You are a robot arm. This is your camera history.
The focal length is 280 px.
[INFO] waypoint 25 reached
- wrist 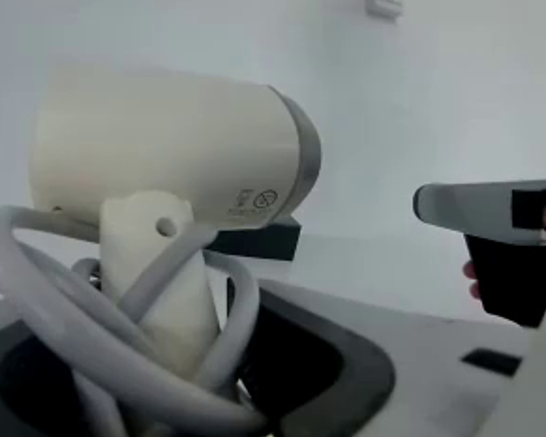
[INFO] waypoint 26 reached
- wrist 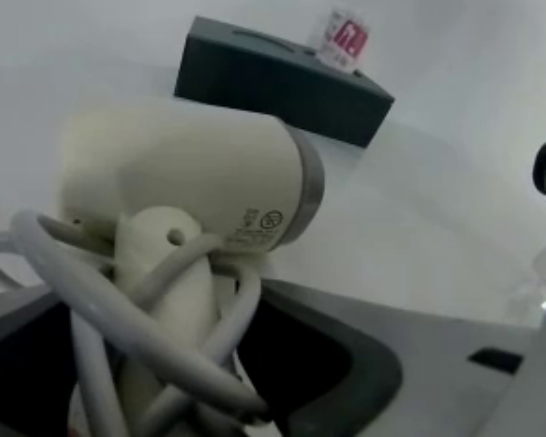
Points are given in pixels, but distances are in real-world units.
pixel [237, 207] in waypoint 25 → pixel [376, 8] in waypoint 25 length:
70.5 centimeters
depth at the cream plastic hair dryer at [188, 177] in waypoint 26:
8.8 centimeters
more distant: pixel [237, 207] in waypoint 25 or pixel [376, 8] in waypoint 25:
pixel [376, 8] in waypoint 25
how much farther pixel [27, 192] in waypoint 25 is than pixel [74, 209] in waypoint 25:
39.8 centimeters
